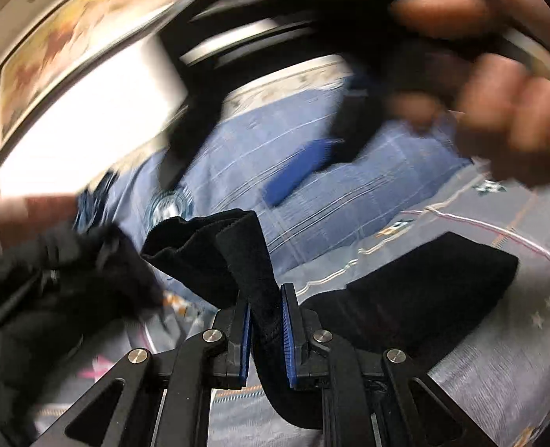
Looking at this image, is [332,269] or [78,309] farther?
[332,269]

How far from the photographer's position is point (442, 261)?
0.750 ft

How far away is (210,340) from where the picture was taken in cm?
7.6

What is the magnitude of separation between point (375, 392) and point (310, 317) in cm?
4.1

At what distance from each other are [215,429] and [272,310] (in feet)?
0.547

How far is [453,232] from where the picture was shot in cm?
28.4

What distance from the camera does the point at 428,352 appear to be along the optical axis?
14.7cm

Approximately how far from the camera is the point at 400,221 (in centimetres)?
45.0

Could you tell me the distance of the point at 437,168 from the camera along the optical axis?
1.893 ft

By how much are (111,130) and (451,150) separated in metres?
1.257

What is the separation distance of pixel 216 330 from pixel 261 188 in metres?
0.498

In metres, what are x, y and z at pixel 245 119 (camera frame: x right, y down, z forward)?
(-0.078, -0.285, 0.621)

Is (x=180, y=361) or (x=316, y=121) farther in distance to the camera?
(x=316, y=121)

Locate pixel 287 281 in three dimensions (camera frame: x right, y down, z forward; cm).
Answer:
(2.3, 10.6, 44.2)

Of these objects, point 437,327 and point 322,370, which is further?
point 437,327

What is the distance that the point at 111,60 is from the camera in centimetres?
64.8

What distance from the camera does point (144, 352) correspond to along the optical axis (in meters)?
0.065
